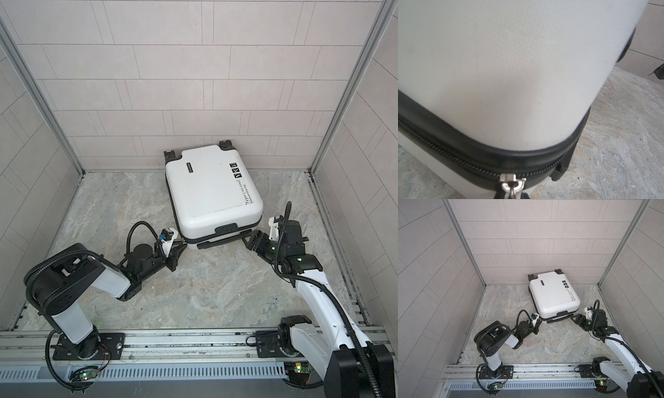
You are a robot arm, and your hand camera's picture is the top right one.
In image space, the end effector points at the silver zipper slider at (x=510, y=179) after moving up.
